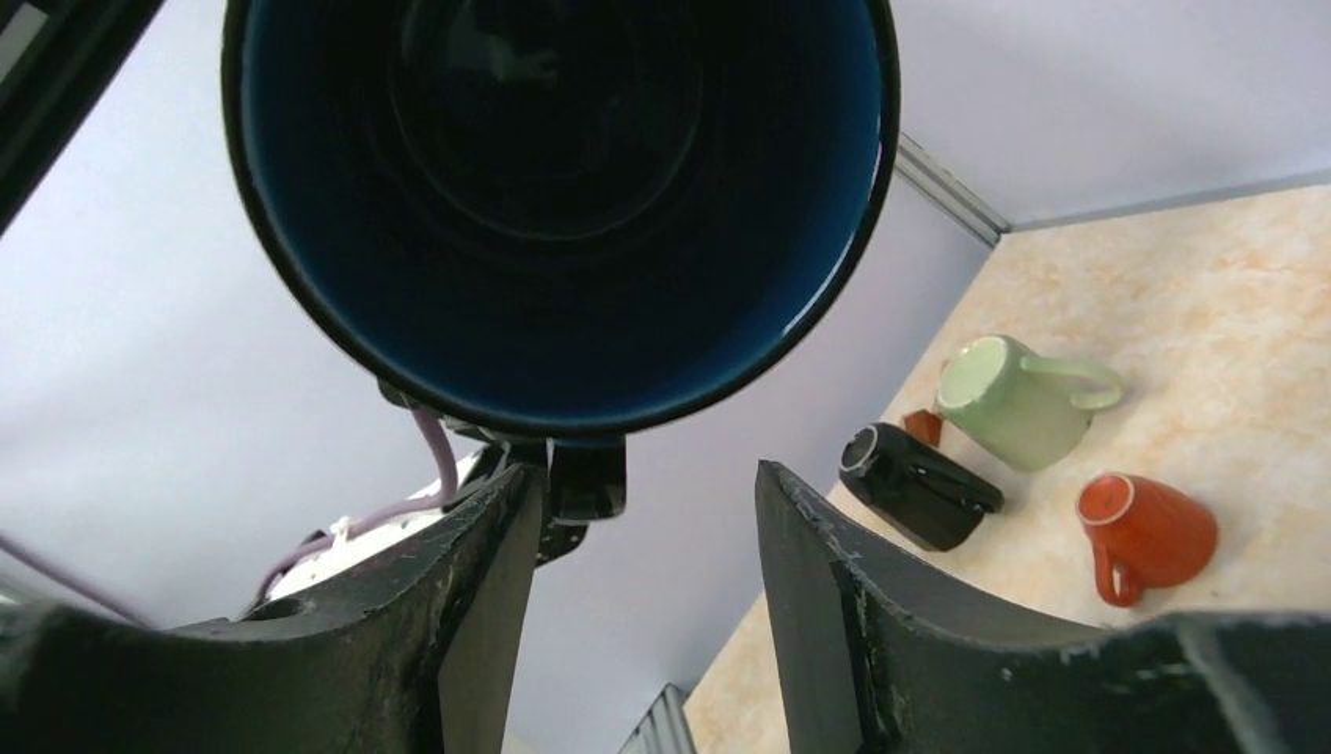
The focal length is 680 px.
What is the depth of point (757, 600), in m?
0.827
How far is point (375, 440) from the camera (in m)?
0.793
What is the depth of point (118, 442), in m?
0.752
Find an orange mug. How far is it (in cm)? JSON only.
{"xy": [1152, 533], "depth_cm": 39.9}
